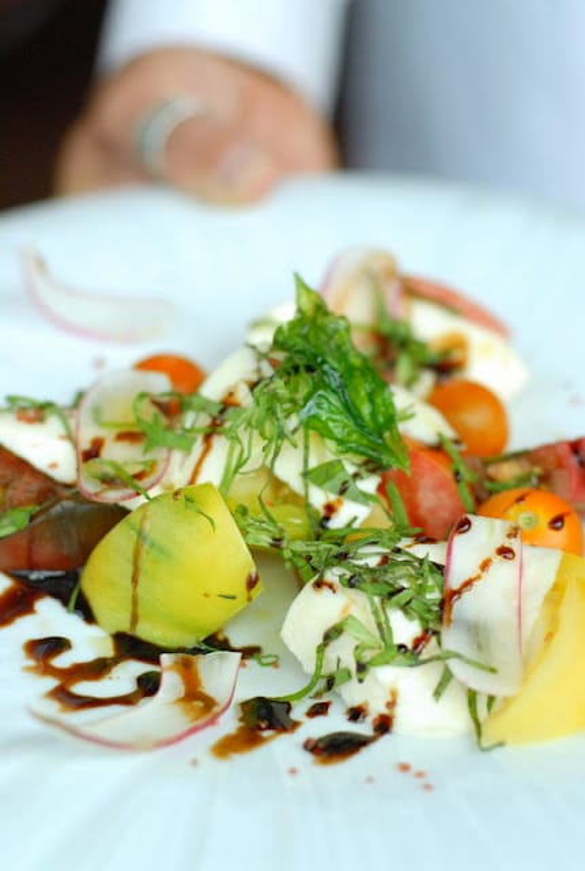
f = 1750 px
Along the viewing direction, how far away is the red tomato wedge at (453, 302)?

49.0cm.

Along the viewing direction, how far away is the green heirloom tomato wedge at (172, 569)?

35.7cm.

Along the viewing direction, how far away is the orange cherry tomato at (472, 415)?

42.6cm.

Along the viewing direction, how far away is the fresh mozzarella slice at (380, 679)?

33.9cm.

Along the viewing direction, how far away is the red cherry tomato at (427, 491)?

38.5cm.

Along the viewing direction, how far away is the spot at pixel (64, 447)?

39.2cm.

